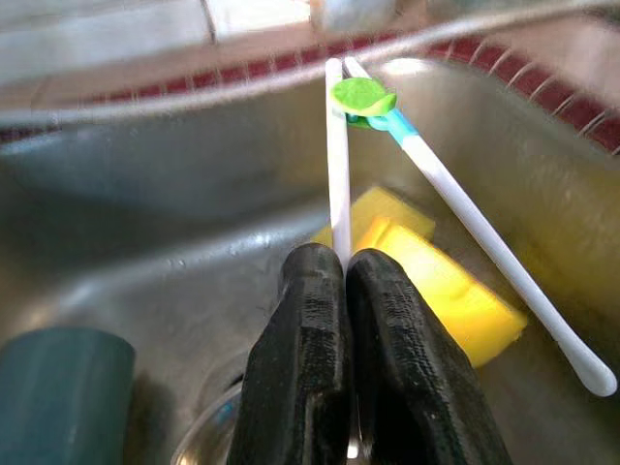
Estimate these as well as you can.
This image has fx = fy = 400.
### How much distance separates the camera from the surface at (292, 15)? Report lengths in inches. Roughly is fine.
Approximately 13 in.

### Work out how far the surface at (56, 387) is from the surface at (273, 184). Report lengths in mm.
My estimate is 200 mm.

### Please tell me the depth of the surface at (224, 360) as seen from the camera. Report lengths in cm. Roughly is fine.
It's roughly 30 cm from the lens.

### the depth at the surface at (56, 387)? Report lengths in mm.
I'd say 223 mm.

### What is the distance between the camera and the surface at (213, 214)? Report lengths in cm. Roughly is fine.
Roughly 33 cm.

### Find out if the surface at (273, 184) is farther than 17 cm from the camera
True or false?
true

